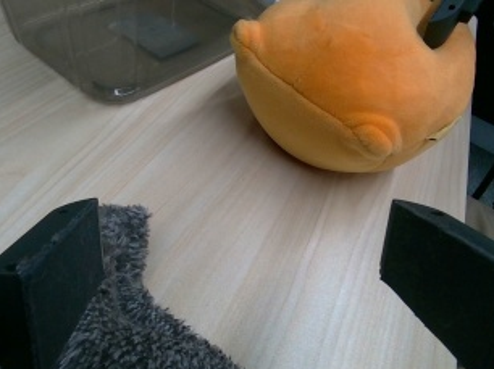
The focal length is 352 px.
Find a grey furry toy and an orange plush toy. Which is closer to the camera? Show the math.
Grey furry toy: at (136, 345), depth ≈ 11.2 cm
Orange plush toy: at (344, 89), depth ≈ 17.0 cm
Compare the depths: 11.2 < 17.0
Closer: grey furry toy
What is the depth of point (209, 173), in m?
0.21
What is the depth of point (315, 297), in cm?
17.4
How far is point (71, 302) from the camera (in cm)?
7.8
